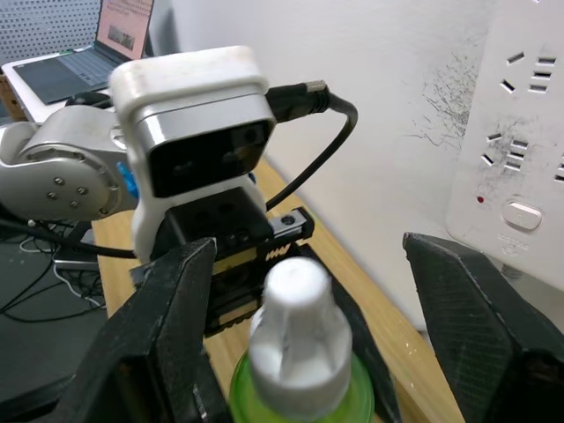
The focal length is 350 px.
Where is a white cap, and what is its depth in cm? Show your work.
Pixel: (300, 344)
Opposite edges: (251, 336), (351, 340)
Size in pixels = √((351 − 251)² + (340 − 336)²) = 100 px
Physical size ≈ 2.5 cm
Depth = focal length × physical size ÷ size in pixels = 350 × 2.5 ÷ 100 = 8.8 cm
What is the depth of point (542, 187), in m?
0.177
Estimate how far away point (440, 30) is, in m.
0.244
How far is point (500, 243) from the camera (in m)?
0.203
